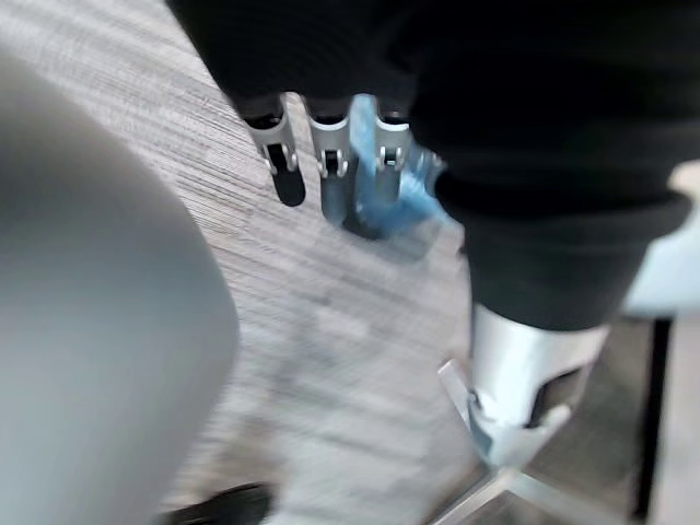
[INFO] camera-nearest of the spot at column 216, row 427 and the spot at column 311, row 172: The spot at column 216, row 427
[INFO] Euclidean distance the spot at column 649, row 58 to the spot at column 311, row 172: 64.1 centimetres
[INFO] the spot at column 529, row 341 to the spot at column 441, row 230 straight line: 70.3 centimetres
